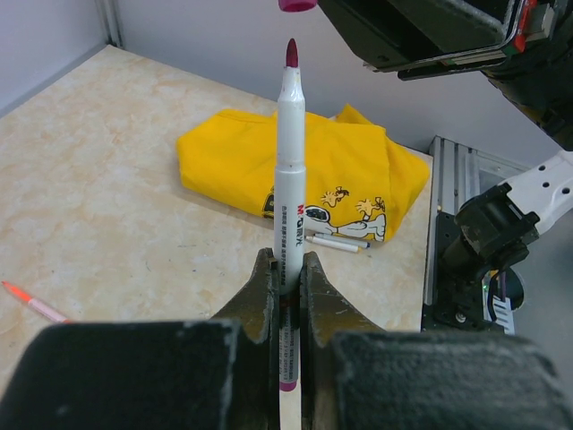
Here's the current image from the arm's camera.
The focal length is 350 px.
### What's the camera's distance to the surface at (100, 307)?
around 40.4 centimetres

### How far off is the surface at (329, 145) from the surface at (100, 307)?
around 38.6 centimetres

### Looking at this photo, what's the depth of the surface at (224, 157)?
around 51.7 centimetres

